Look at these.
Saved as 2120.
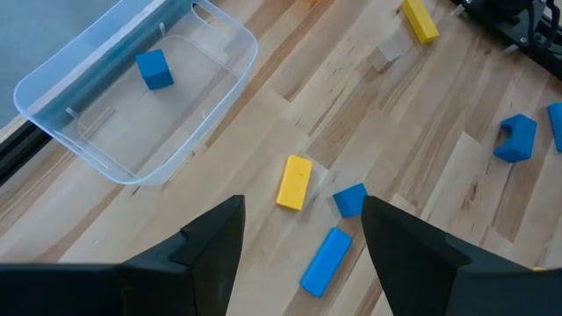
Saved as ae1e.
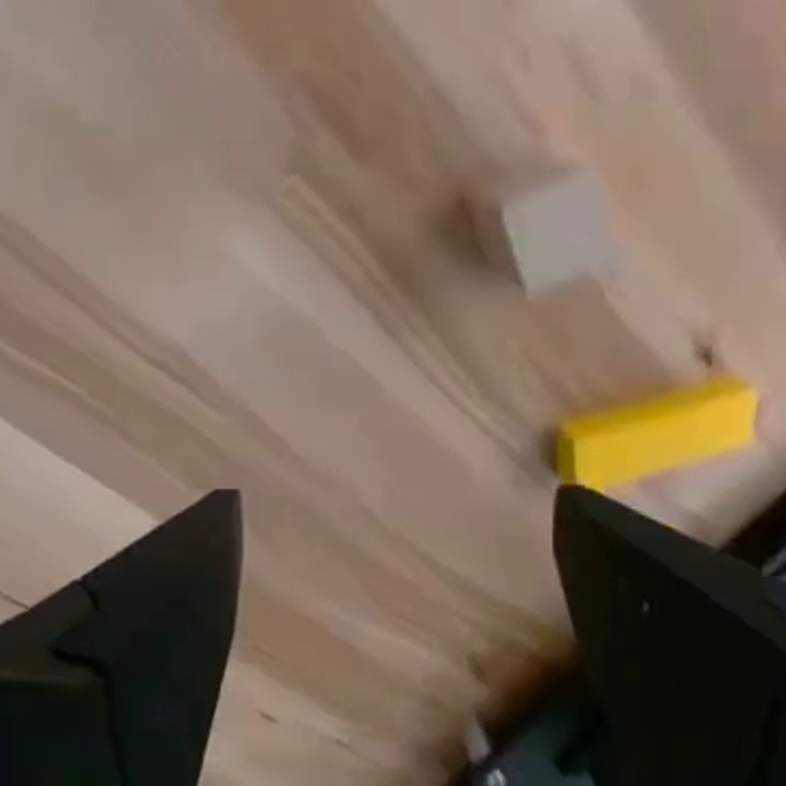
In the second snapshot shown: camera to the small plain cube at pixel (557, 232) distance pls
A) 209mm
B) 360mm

A)

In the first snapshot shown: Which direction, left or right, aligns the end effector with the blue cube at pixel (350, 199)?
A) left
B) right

B)

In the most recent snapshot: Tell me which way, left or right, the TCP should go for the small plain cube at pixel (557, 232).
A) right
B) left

A)

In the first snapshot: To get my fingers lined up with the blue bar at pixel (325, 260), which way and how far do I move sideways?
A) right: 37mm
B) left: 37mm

A)

